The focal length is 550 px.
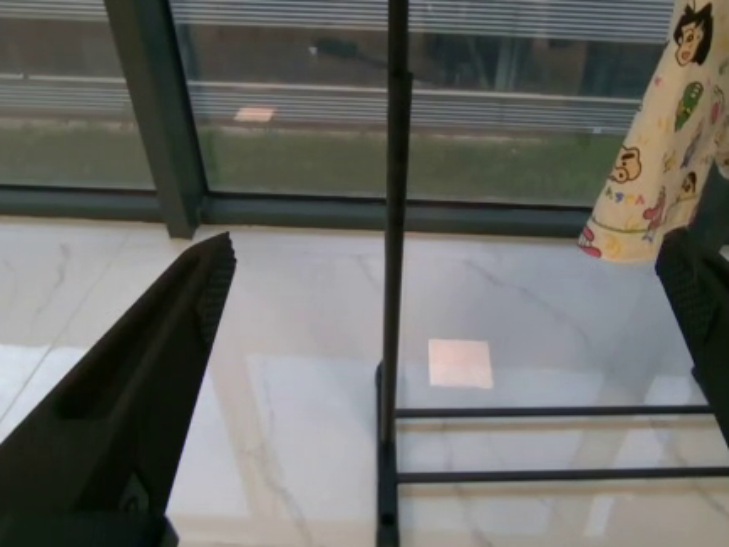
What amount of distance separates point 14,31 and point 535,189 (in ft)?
4.394

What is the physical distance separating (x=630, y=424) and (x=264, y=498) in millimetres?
704

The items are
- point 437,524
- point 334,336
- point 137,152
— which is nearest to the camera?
point 437,524

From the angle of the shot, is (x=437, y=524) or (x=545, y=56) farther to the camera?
(x=545, y=56)

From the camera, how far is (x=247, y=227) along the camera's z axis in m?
1.515

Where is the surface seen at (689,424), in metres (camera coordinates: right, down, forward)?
(0.644, 0.300, 1.062)

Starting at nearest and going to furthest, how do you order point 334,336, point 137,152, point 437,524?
point 437,524
point 334,336
point 137,152

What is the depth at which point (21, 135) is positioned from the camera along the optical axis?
1.506 m

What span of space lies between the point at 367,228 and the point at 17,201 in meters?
0.943

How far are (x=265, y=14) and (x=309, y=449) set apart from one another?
948mm

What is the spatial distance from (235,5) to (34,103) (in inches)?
23.40

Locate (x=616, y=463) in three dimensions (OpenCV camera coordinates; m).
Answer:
(0.467, 0.351, 1.000)

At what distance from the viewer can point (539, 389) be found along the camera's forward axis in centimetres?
112.0

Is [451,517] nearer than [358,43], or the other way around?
[451,517]

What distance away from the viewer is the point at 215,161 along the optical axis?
1.518 metres

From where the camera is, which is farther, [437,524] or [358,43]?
[358,43]

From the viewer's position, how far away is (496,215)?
1.516m

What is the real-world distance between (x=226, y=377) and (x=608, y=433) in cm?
76.3

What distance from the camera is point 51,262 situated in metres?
1.424

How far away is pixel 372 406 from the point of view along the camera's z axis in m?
1.097

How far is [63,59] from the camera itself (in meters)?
1.356

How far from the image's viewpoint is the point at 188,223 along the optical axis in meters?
1.461

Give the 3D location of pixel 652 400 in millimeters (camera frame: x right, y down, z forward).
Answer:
(588, 261, 1100)
